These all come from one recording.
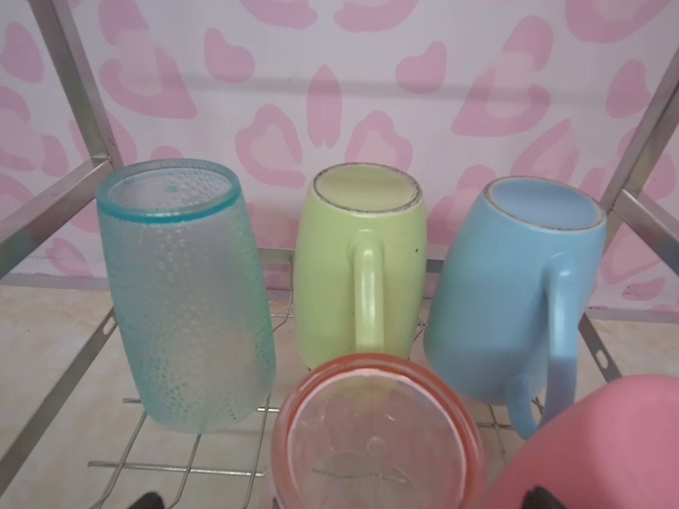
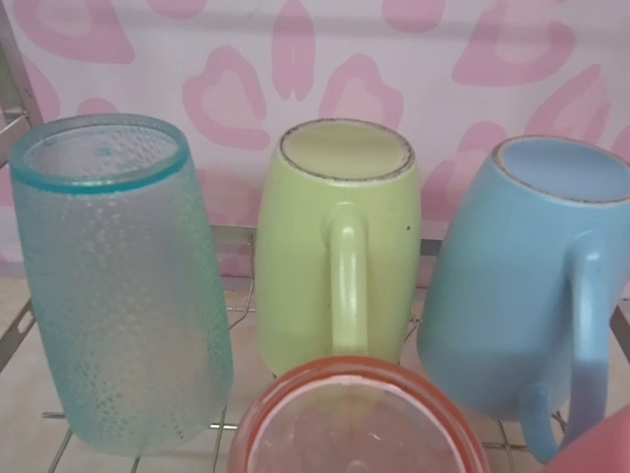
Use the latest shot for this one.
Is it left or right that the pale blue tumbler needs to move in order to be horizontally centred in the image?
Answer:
right
